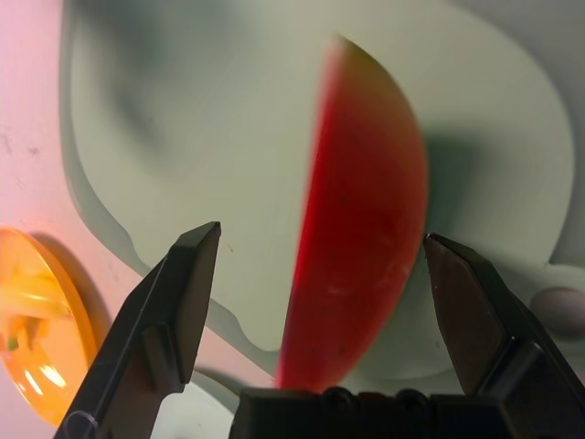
Let me know the depth of the point at (459, 305). Report lengths in m. Tell me briefly. -> It's roughly 0.097 metres from the lens.
What is the direct line distance between the point at (567, 398) and the point at (411, 380), in m? Tell me briefly. -> I'd say 0.102 metres.
Please tell me the depth of the point at (181, 347) as seen from the camera. Report lengths in m. Tell me briefly. -> 0.085 metres from the camera.
Range to the point at (323, 248), in m? Tell me briefly. -> About 0.096 metres from the camera.
What's the distance to the point at (276, 255) from the camera position, in m? Tell me briefly. -> Roughly 0.192 metres.
How far from the camera would you say the point at (411, 380) is, in m? Tell me briefly. -> It's about 0.159 metres away.
Work out how far the point at (473, 336) is from the camera's viewpoint. Report lengths in m. Tell me briefly. -> The camera is 0.088 metres from the point at (473, 336).
